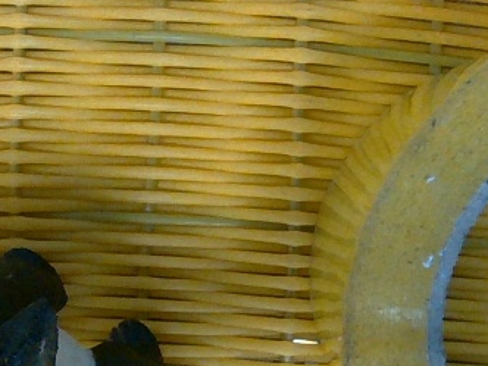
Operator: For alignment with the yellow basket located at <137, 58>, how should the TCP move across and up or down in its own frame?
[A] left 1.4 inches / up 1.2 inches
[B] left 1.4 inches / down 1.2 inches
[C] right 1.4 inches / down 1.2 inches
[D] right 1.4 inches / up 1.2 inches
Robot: [A]
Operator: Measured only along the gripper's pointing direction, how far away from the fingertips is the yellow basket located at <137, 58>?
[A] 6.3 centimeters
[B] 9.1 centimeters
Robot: [A]
